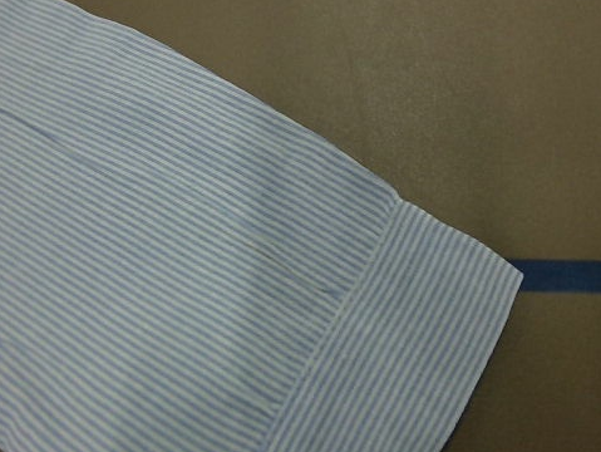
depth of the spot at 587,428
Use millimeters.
162 millimeters

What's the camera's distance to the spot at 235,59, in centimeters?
21 centimeters

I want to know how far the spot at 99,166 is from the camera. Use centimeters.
21 centimeters

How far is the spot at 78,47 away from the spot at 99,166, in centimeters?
5 centimeters

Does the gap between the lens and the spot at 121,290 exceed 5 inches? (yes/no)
yes

